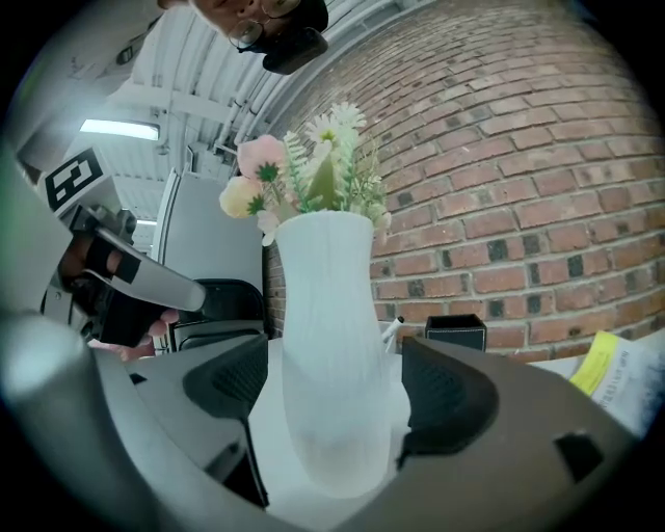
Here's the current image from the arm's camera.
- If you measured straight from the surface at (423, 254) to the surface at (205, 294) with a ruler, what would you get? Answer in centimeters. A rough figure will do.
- 40 cm
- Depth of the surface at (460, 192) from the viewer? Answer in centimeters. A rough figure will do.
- 28 cm
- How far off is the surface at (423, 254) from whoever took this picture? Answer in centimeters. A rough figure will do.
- 34 cm
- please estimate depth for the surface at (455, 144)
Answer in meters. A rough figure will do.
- 0.27 m
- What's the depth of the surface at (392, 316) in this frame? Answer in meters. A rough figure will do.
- 0.39 m
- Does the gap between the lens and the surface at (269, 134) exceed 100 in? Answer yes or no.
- No
